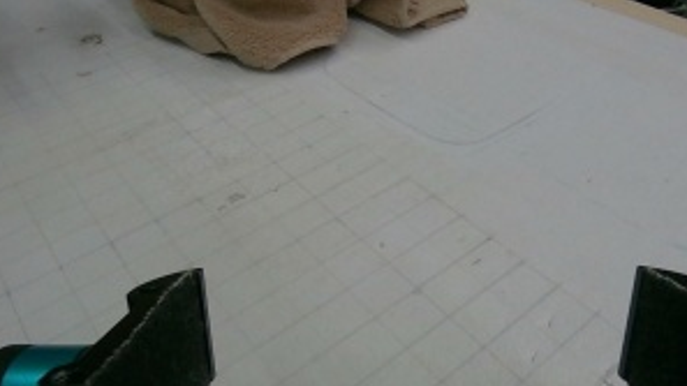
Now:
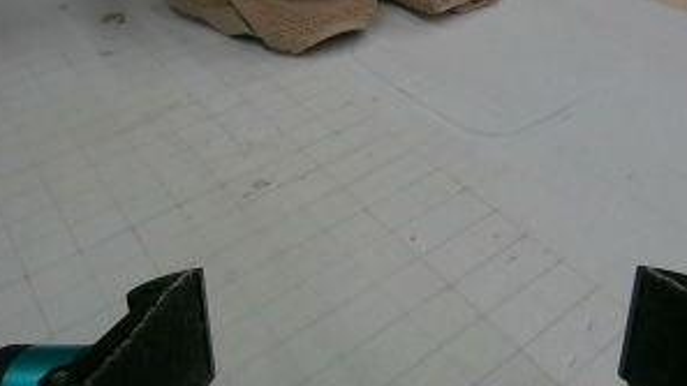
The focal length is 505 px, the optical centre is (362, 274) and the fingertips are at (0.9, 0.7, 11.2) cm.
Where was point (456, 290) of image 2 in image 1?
[424, 292]
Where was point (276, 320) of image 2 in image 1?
[252, 326]
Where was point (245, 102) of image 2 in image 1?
[221, 118]
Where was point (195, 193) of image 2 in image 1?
[172, 207]
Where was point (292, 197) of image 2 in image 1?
[266, 209]
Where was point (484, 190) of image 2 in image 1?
[450, 197]
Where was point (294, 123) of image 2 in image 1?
[268, 137]
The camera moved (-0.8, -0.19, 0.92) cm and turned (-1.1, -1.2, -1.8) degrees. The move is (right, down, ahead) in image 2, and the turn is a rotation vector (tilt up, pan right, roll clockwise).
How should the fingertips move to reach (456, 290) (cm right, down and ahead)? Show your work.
Match in image 1: (424, 292)
Lens distortion: small
With the camera's turn undone = (424, 292) rotated by (1.1, 1.2, 1.8) degrees = (434, 284)
Disparity in x = 434 − 456 = -22 px
Pixels from centre = 434 − 362 = 72 px
Depth = (focal length × move right − pixels from centre × move ahead) / disparity = (505 × (-0.8) − 72 × 0.92) / (-22) = (-404 − 66.24) / (-22) = -470.24 / (-22) = 21.4 cm
Right of the camera = (x − centre x) × depth / focal length = (456 − 362) × 21.4 / 505 = 4.0 cm
Down from the camera = (y − centre y) × depth / focal length = (290 − 274) × 21.4 / 505 = 0.7 cm
From the fingertips = (right, down, depth) − fingertips = (4.0, 0.7, 21.4) − (0.9, 0.7, 11.2) = (3.1, 0.0, 10.2) cm
Between the fingers? no
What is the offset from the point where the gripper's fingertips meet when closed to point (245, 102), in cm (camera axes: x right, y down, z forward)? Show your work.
Match in image 1: (221, 118)
Lens distortion: small
With the camera's turn undone = (221, 118) rotated by (1.1, 1.2, 1.8) degrees = (237, 104)
Disparity in x = 237 − 245 = -8 px, too small to triangulate
Depth ≈ 30.0 cm
Right of the camera = (x − centre x) × depth / focal length = (245 − 362) × 30.0 / 505 = -7.0 cm
Down from the camera = (y − centre y) × depth / focal length = (102 − 274) × 30.0 / 505 = -10.2 cm
From the fingertips = (right, down, depth) − fingertips = (-7.0, -10.2, 30.0) − (0.9, 0.7, 11.2) = (-7.9, -10.9, 18.8) cm
Between the fingers? no
